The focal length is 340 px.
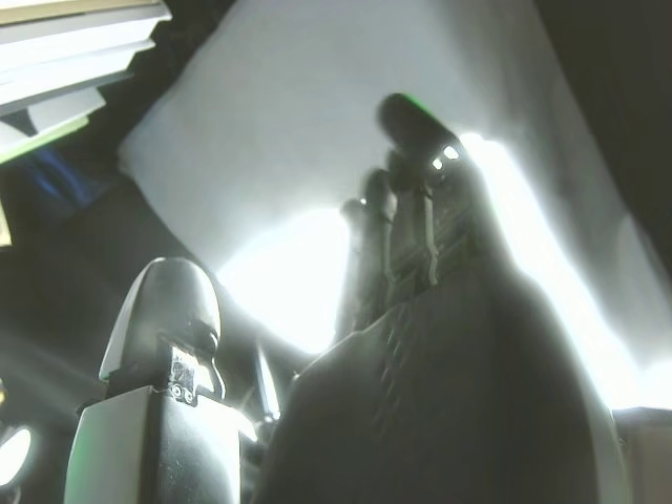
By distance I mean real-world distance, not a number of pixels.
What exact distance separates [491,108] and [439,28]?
2.67 inches

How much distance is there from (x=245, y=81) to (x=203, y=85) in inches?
2.33

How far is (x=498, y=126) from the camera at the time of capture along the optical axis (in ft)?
0.875

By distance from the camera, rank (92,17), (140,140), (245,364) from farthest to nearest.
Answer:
(245,364) → (140,140) → (92,17)

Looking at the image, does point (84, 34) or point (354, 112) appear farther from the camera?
point (354, 112)

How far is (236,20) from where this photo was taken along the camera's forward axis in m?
0.310

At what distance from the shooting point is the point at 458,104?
10.45 inches

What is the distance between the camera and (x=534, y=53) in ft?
0.910

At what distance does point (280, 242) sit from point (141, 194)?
256 millimetres

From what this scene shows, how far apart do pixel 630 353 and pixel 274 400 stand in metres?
0.561

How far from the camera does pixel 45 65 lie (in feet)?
0.637

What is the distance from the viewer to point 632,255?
410 mm

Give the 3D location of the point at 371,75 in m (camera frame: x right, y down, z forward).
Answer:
(0.010, -0.158, 0.282)

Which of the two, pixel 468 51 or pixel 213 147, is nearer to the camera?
pixel 468 51

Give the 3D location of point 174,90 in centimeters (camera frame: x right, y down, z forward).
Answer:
(-20.7, -19.8, 38.5)

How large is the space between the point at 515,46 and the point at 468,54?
0.140 feet

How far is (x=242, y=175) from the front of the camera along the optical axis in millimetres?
412

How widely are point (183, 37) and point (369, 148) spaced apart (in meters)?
0.207

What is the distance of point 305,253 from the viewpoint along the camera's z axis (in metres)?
0.449

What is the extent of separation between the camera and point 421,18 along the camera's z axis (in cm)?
24.6

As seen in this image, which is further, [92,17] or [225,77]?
[225,77]

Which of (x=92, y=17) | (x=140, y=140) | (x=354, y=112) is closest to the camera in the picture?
(x=92, y=17)

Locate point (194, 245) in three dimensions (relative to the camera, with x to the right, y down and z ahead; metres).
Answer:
(-0.259, -0.036, 0.545)
